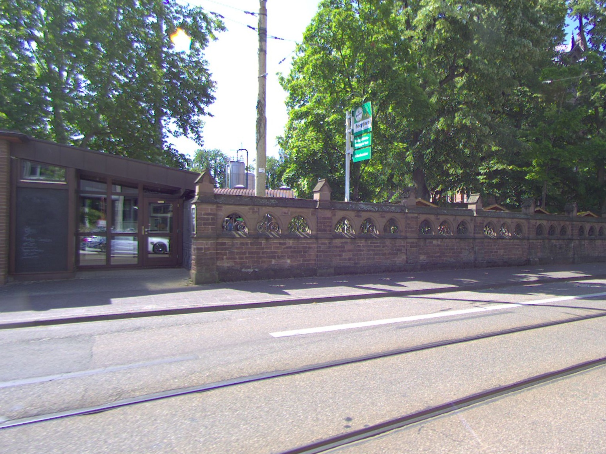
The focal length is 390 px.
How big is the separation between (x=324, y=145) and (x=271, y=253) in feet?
16.2

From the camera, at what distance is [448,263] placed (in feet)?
46.7

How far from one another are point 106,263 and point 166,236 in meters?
1.97

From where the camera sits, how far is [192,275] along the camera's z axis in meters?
10.0

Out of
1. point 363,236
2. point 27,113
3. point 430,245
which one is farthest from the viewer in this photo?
point 27,113

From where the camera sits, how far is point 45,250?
1009 centimetres

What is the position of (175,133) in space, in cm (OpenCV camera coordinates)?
(-838, -597, 2654)

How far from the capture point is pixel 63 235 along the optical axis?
1024 cm

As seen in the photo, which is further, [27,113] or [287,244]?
[27,113]

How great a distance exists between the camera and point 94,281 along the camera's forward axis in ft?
32.1

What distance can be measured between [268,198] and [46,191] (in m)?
5.43

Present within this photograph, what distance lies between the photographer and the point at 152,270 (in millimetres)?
11622

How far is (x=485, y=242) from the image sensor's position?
1519cm

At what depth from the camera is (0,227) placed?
9.43 meters

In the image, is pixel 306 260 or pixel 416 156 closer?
pixel 306 260

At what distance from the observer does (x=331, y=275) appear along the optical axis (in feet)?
37.8

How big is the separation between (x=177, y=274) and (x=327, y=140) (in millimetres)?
7015

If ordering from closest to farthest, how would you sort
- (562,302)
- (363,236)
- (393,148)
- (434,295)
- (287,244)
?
(562,302)
(434,295)
(287,244)
(363,236)
(393,148)

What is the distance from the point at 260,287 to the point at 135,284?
300 centimetres

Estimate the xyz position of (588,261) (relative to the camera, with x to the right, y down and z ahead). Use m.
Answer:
(13.79, 1.60, 17.66)

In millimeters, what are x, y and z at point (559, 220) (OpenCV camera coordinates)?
(12296, -305, 17625)

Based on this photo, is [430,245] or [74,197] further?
[430,245]

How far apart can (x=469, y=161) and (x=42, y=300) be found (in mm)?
17288
